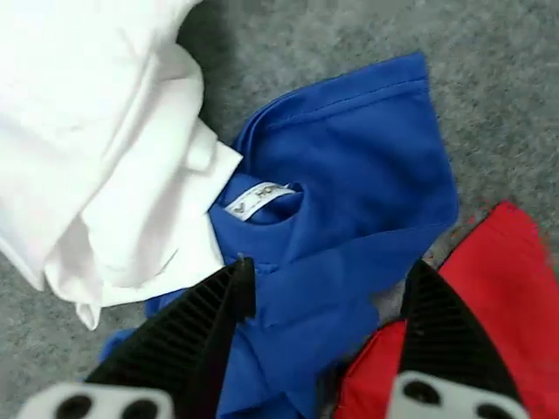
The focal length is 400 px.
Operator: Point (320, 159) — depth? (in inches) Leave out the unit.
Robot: 7.9
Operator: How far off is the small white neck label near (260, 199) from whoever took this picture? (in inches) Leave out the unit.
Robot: 7.4
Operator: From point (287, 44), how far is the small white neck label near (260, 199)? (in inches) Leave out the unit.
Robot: 2.9
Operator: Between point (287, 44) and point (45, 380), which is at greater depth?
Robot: point (45, 380)
